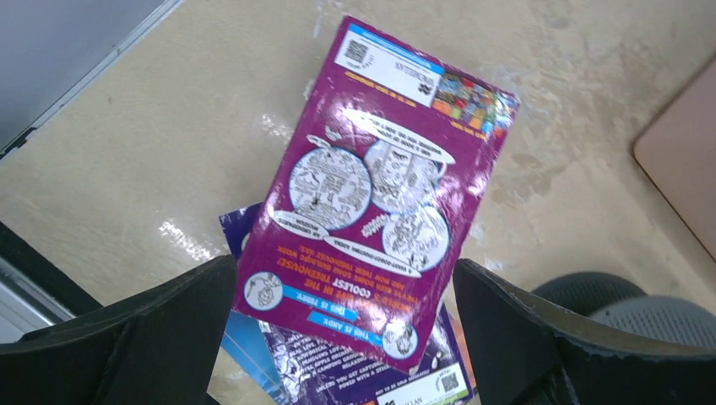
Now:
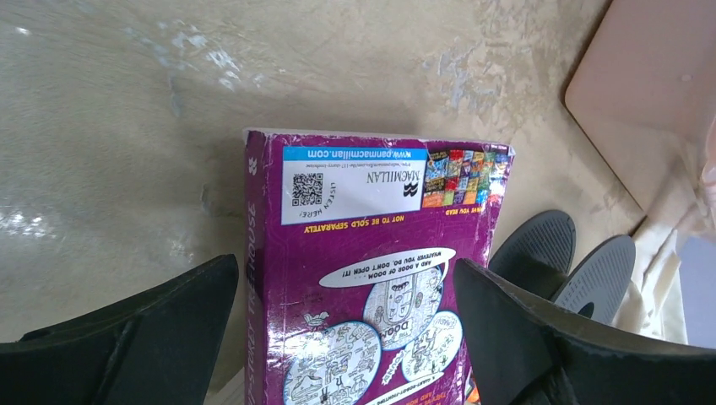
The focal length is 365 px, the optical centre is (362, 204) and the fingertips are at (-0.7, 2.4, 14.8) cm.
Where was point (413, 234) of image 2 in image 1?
[419, 122]
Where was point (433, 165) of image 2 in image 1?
[446, 82]
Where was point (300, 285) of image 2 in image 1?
[331, 104]
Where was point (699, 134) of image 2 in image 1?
out of view
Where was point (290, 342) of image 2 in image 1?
[311, 137]
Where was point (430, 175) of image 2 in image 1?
[442, 87]
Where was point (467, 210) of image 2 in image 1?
[471, 132]
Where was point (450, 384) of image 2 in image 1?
[425, 293]
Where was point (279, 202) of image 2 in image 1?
[337, 49]
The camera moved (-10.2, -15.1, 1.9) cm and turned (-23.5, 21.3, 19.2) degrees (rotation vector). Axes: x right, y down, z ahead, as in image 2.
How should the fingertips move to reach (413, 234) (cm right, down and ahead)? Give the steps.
Same point in image 1: (419, 122)
Lens distortion: small
Without the rotation = (419, 122) rotated by (23.5, -21.3, -19.2) degrees = (211, -60)
Parallax in y = -60 - 234 = -294 px
Pixels from centre = -60 - 204 = -264 px
Depth = (focal length * move down - pixels from centre * move ahead) / parallax = (365 * (-15.1) - (-264) * 1.9) / (-294) = (-5511.5 - (-501.6)) / (-294) = -5009.9 / (-294) = 17.0 cm
Right of the camera = (x - centre x) * depth / focal length = (413 - 362) * 17.0 / 365 = 2.4 cm
Down from the camera = (y - centre y) * depth / focal length = (234 - 204) * 17.0 / 365 = 1.4 cm
From the fingertips = (right, down, depth) - fingertips = (2.4, 1.4, 17.0) - (-0.7, 2.4, 14.8) = (3.1, -1.0, 2.2) cm
Between the fingers? no
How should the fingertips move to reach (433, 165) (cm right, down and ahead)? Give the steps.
Same point in image 1: (446, 82)
Lens distortion: small
Without the rotation = (446, 82) rotated by (23.5, -21.3, -19.2) degrees = (224, -128)
Parallax in y = -128 - 165 = -293 px
Pixels from centre = -128 - 204 = -332 px
Depth = (focal length * move down - pixels from centre * move ahead) / parallax = (365 * (-15.1) - (-332) * 1.9) / (-293) = (-5511.5 - (-630.8)) / (-293) = -4880.7 / (-293) = 16.7 cm
Right of the camera = (x - centre x) * depth / focal length = (433 - 362) * 16.7 / 365 = 3.2 cm
Down from the camera = (y - centre y) * depth / focal length = (165 - 204) * 16.7 / 365 = -1.8 cm
From the fingertips = (right, down, depth) - fingertips = (3.2, -1.8, 16.7) - (-0.7, 2.4, 14.8) = (3.9, -4.2, 1.9) cm
Between the fingers? no
